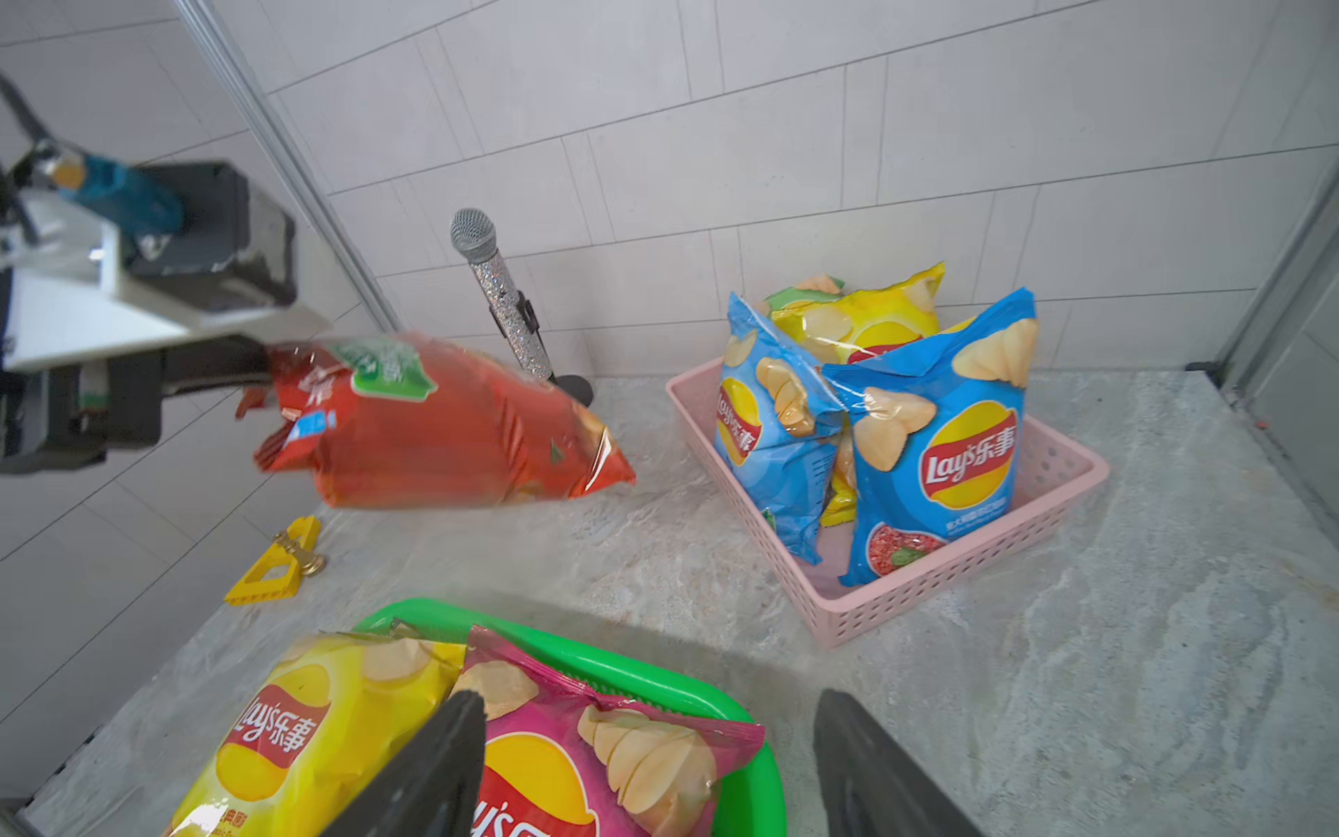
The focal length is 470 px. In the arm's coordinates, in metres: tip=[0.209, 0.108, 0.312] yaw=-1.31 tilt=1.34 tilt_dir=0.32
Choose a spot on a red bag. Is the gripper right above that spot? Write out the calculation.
Red bag: pixel (415, 425)
Going straight down, the gripper lands: below the picture
Error right in the picture ≈ -0.098 m
Error up in the picture ≈ 0.109 m
Picture right, in the arm's axes = (cos(yaw), sin(yaw)) = (cos(-1.31), sin(-1.31)) = (0.258, -0.966)
Picture up, in the arm's axes = (-sin(yaw), cos(yaw)) = (0.966, 0.258)
Move = error right * picture right + error up * picture up = -0.098 * (0.258, -0.966) + 0.109 * (0.966, 0.258) = (0.080, 0.123) m
Goal = tip + move = (0.209, 0.108) + (0.080, 0.123) = (0.289, 0.231) m
Distance to move = sqrt(0.080^2 + 0.123^2) = 0.147 m
Lined up (within 0.02 m)? 0.147 >= 0.02, so no
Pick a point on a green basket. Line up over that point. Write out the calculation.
Green basket: pixel (750, 812)
Going straight down, the gripper lands: below the picture
Error right in the picture ≈ -0.003 m
Error up in the picture ≈ 0.041 m
Picture right, in the arm's axes = (cos(yaw), sin(yaw)) = (cos(-1.31), sin(-1.31)) = (0.258, -0.966)
Picture up, in the arm's axes = (-sin(yaw), cos(yaw)) = (0.966, 0.258)
Move = error right * picture right + error up * picture up = -0.003 * (0.258, -0.966) + 0.041 * (0.966, 0.258) = (0.039, 0.013) m
Goal = tip + move = (0.209, 0.108) + (0.039, 0.013) = (0.248, 0.121) m
Distance to move = sqrt(0.039^2 + 0.013^2) = 0.041 m
Lined up to begin with (within 0.02 m)? 0.041 >= 0.02, so no
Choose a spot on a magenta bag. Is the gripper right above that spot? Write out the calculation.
Magenta bag: pixel (602, 765)
Going straight down, the gripper lands: below the picture
Error right in the picture ≈ -0.074 m
Error up in the picture ≈ 0.050 m
Picture right, in the arm's axes = (cos(yaw), sin(yaw)) = (cos(-1.31), sin(-1.31)) = (0.258, -0.966)
Picture up, in the arm's axes = (-sin(yaw), cos(yaw)) = (0.966, 0.258)
Move = error right * picture right + error up * picture up = -0.074 * (0.258, -0.966) + 0.050 * (0.966, 0.258) = (0.029, 0.084) m
Goal = tip + move = (0.209, 0.108) + (0.029, 0.084) = (0.238, 0.192) m
Distance to move = sqrt(0.029^2 + 0.084^2) = 0.089 m
Lined up (within 0.02 m)? 0.089 >= 0.02, so no
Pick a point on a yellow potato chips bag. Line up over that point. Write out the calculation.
Yellow potato chips bag: pixel (351, 692)
Going straight down, the gripper lands: below the picture
Error right in the picture ≈ -0.229 m
Error up in the picture ≈ 0.087 m
Picture right, in the arm's axes = (cos(yaw), sin(yaw)) = (cos(-1.31), sin(-1.31)) = (0.258, -0.966)
Picture up, in the arm's axes = (-sin(yaw), cos(yaw)) = (0.966, 0.258)
Move = error right * picture right + error up * picture up = -0.229 * (0.258, -0.966) + 0.087 * (0.966, 0.258) = (0.025, 0.244) m
Goal = tip + move = (0.209, 0.108) + (0.025, 0.244) = (0.234, 0.352) m
Distance to move = sqrt(0.025^2 + 0.244^2) = 0.245 m
Lined up to begin with (within 0.02 m)? 0.245 >= 0.02, so no
